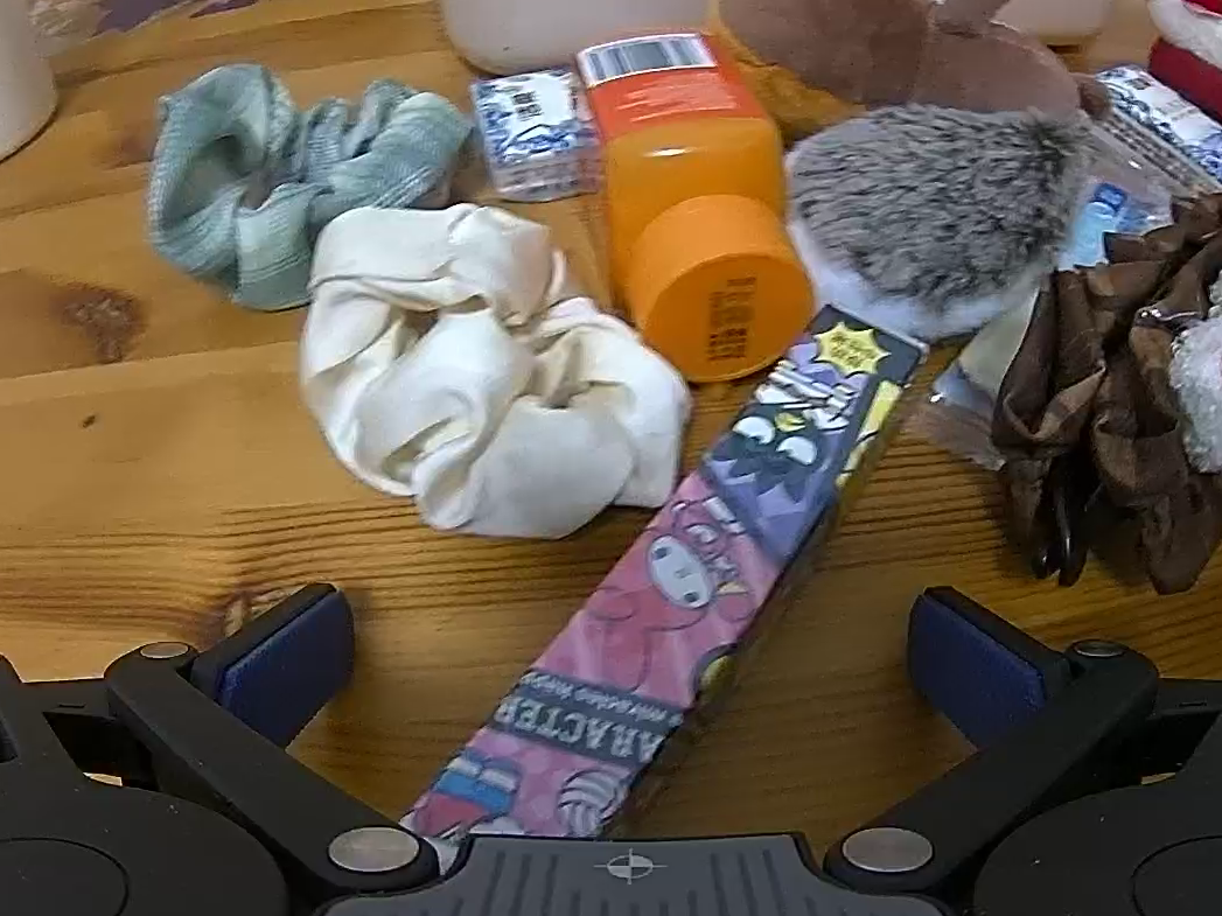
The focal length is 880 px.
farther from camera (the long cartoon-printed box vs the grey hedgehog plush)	grey hedgehog plush
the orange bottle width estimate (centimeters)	3.7
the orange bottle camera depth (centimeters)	16.0
